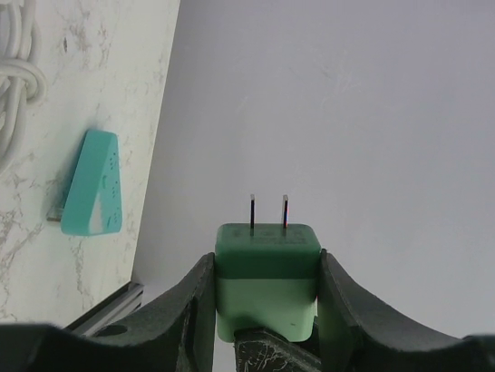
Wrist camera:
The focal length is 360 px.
The gap from the gripper tips to the green plug located at (266, 262) is around 1.8 cm.
